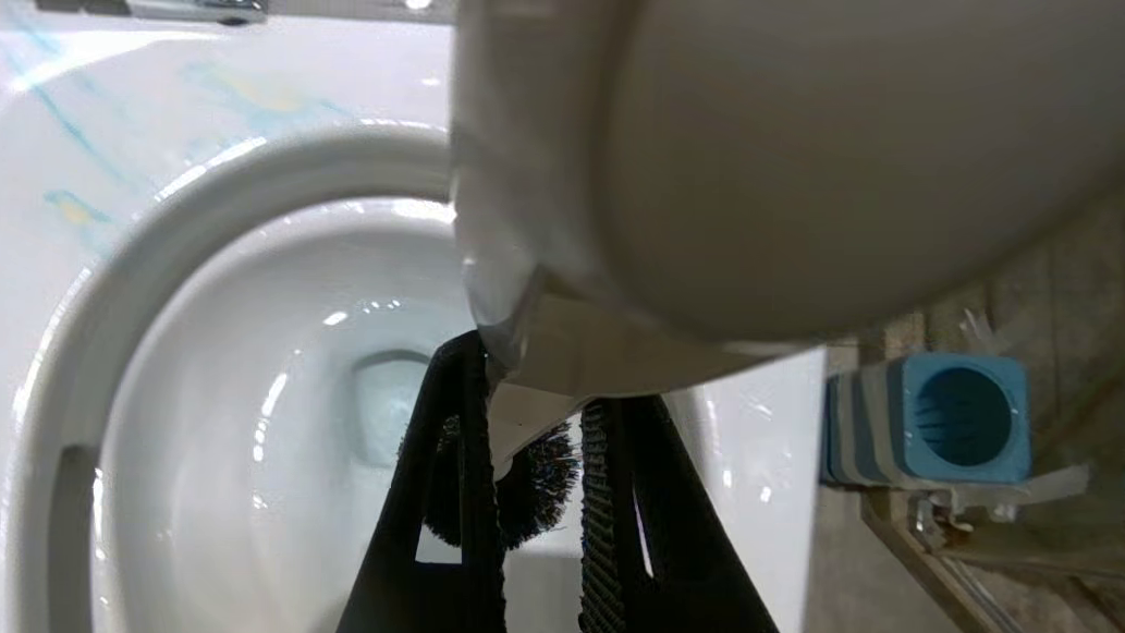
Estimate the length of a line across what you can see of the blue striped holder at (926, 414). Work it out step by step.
True size: about 10.4 cm
Edge pixels: (926, 353), (926, 486)
Size in the image = 486 - 353 = 133 px
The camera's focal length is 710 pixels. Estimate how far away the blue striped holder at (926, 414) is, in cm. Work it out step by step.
Distance from the camera = focal length * true size / size in the image = 710 * 10.4 / 133 = 55.5 cm
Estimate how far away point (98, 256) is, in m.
0.29
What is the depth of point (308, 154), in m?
0.31
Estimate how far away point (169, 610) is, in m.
0.37
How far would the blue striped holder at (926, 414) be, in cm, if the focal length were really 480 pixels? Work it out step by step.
Distance from the camera = focal length * true size / size in the image = 480 * 10.4 / 133 = 37.5 cm
